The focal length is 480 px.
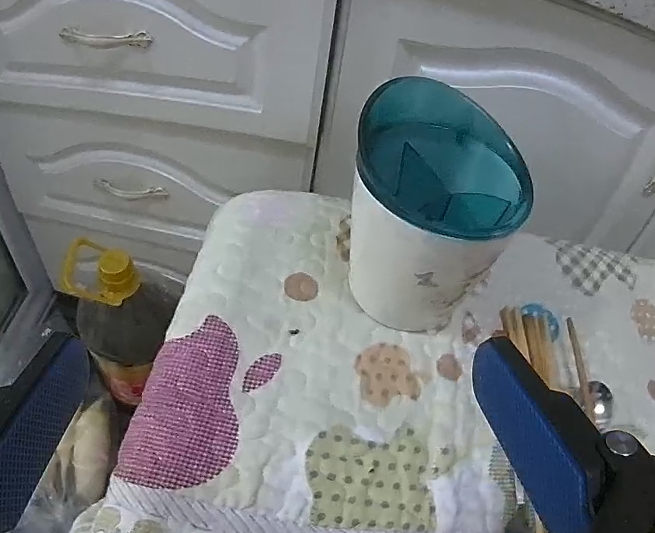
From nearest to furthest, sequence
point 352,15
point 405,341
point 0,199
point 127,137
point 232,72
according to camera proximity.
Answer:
point 405,341, point 352,15, point 232,72, point 127,137, point 0,199

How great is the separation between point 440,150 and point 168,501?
0.964ft

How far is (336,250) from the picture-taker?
39.1 cm

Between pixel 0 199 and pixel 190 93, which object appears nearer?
pixel 190 93

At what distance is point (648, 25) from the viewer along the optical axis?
329 millimetres

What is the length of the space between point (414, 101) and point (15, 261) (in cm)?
72.9

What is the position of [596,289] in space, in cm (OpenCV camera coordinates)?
(25.4, 2.8, 40.4)

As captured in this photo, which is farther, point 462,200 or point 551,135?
point 551,135

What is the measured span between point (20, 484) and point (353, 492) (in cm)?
22.8

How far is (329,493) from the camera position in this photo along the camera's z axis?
0.865 feet

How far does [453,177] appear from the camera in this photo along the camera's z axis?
33.8 cm

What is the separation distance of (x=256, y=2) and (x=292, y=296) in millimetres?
254

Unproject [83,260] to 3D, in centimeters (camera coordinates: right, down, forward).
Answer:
(-31.9, -0.3, 57.3)

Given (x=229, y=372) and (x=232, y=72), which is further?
(x=232, y=72)

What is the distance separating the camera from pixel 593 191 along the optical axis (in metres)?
0.504

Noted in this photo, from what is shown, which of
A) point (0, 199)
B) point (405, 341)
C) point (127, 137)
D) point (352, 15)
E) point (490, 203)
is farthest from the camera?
point (0, 199)

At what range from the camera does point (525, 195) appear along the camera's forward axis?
0.291 m

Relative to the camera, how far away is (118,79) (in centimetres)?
44.5

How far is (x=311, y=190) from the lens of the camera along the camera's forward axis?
1.821 ft

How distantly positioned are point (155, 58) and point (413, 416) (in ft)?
1.303

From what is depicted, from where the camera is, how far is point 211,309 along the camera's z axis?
33.5 centimetres

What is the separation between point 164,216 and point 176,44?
0.256m

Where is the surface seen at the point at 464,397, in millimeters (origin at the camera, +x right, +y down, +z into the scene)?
(96, 93, 320)
